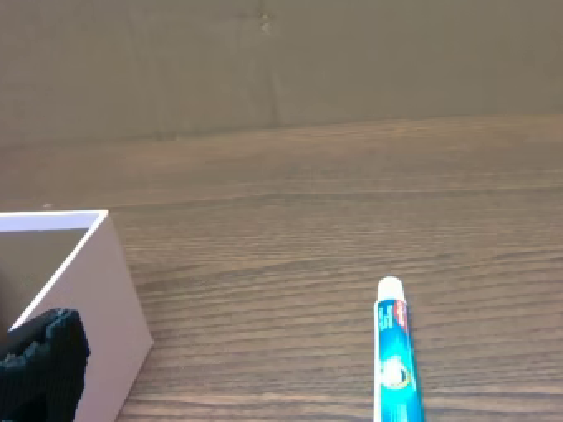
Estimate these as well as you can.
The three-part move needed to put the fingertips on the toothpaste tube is 3.2 cm to the right, 16.3 cm down and 12.2 cm forward.
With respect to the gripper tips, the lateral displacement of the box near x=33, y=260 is 18.3 cm to the left.
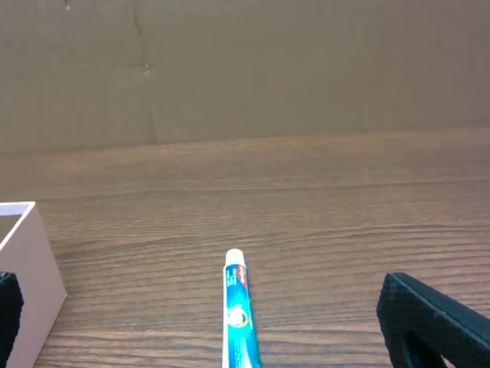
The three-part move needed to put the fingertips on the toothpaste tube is 3.3 cm to the right, 16.2 cm down and 12.2 cm forward.
